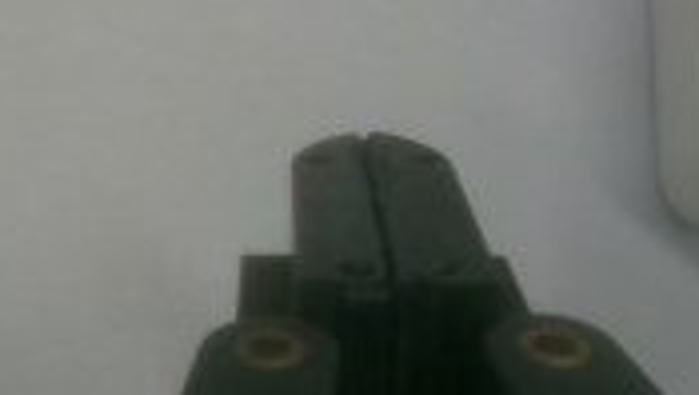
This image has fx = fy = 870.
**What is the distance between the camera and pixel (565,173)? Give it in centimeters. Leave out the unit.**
18.4

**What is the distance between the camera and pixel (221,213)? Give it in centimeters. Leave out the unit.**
17.6

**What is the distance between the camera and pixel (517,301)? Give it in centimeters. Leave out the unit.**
8.4

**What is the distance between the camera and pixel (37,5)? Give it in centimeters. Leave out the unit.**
18.2

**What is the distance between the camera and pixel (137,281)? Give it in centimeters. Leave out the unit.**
17.2

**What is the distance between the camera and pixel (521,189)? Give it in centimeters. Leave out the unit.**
18.2

